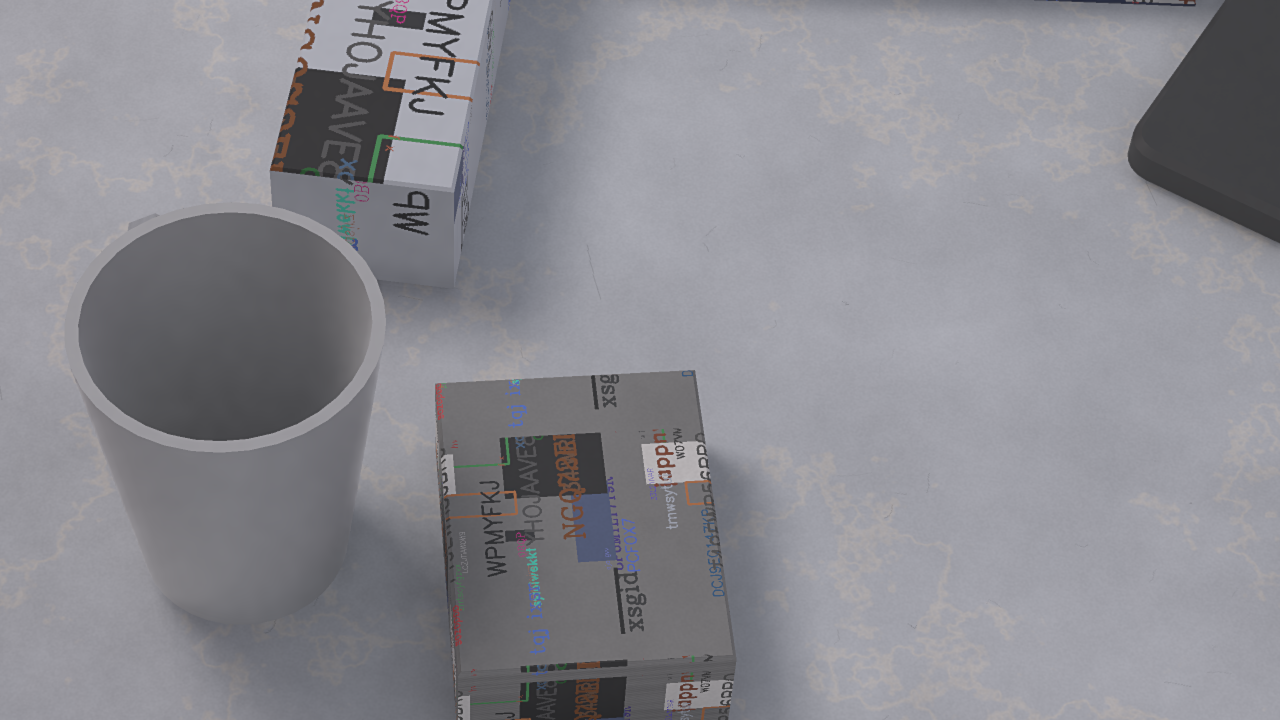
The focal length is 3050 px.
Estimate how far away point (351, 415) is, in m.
0.662
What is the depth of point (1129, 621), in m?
0.731
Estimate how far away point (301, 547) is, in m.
0.694
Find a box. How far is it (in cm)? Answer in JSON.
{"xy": [582, 550], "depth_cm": 70.1}
